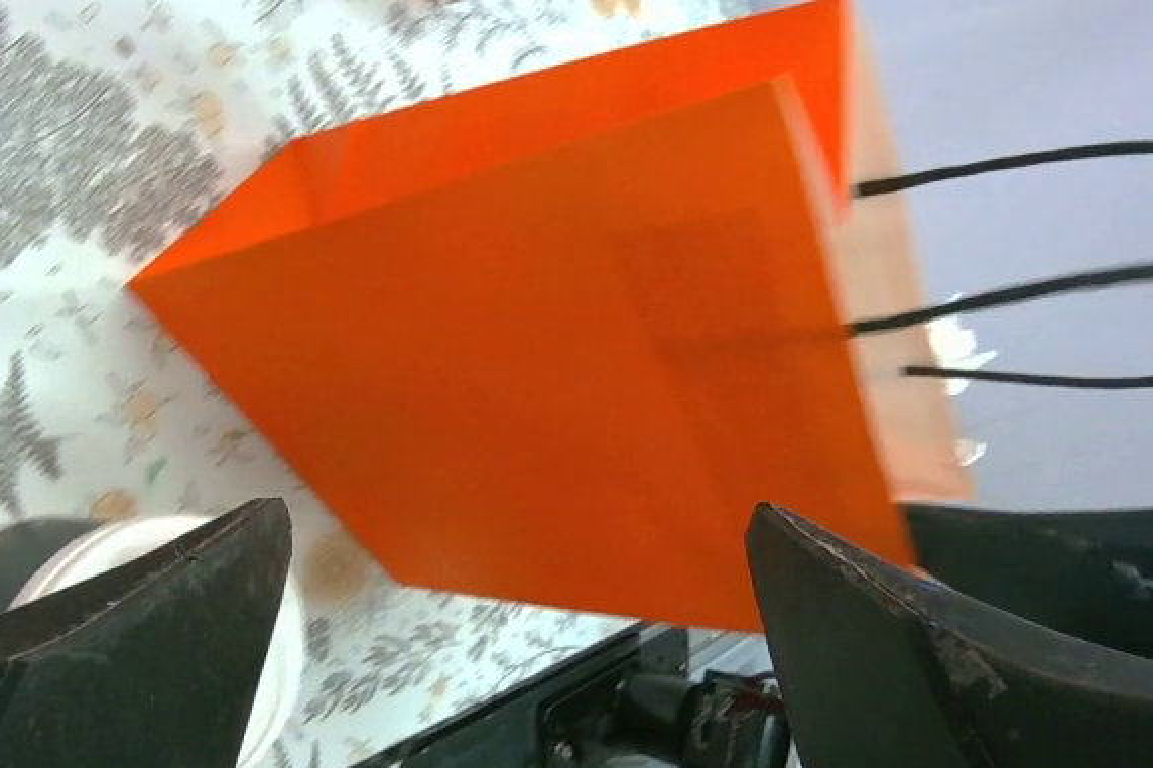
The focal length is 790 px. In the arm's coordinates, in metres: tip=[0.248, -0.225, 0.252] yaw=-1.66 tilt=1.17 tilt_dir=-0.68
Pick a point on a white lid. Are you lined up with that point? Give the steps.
White lid: pixel (113, 545)
Where the gripper would land if lowered vertically: (27, 471)
Gap right in the image ≈ -0.020 m (as if seen from straight overhead; perspective puts the point's pixel right of the landing spot)
Gap up in the image ≈ -0.015 m
Image right, in the arm's axes = (cos(yaw), sin(yaw)) = (cos(-1.66), sin(-1.66)) = (-0.089, -0.996)
Image up, in the arm's axes = (-sin(yaw), cos(yaw)) = (0.996, -0.089)
Move = gap right · image right + gap up · image up = -0.020 · (-0.089, -0.996) + (-0.015) · (0.996, -0.089) = (-0.013, 0.021) m
Goal = tip + move = (0.248, -0.225) + (-0.013, 0.021) = (0.235, -0.204) m
Distance to move = √((-0.013)² + 0.021²) = 0.025 m
Lined up (within 0.02 m)? 0.025 ≥ 0.02, so no
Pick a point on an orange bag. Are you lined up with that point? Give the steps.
Orange bag: pixel (523, 313)
Where the gripper would land if lowered vertically: (27, 471)
Gap right in the image ≈ 0.068 m
Gap up in the image ≈ 0.051 m
Image right, in the arm's axes = (cos(yaw), sin(yaw)) = (cos(-1.66), sin(-1.66)) = (-0.089, -0.996)
Image up, in the arm's axes = (-sin(yaw), cos(yaw)) = (0.996, -0.089)
Move = gap right · image right + gap up · image up = 0.068 · (-0.089, -0.996) + 0.051 · (0.996, -0.089) = (0.045, -0.072) m
Goal = tip + move = (0.248, -0.225) + (0.045, -0.072) = (0.293, -0.297) m
Distance to move = √(0.045² + (-0.072)²) = 0.085 m
Lined up (within 0.02 m)? 0.085 ≥ 0.02, so no
